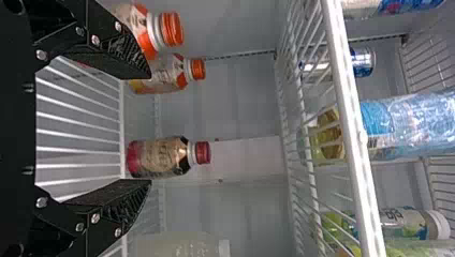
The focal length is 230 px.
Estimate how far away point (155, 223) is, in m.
0.490
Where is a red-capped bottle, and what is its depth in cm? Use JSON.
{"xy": [161, 157], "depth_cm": 35.4}
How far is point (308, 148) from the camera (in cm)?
31.2
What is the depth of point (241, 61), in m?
0.545
